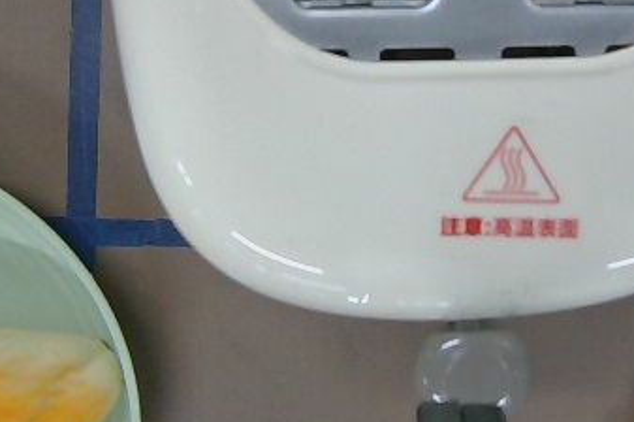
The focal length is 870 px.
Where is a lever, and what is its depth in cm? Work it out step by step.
Position in the image: (471, 362)
Edge pixels: (420, 357), (528, 371)
Size in the image = √((528 − 420)² + (371 − 357)²) = 109 px
Actual size ≈ 2.3 cm
Depth = focal length × actual size / size in the image = 870 × 2.3 / 109 = 18.4 cm
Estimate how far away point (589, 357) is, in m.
0.330
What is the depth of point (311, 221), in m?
0.156
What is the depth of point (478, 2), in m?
0.157
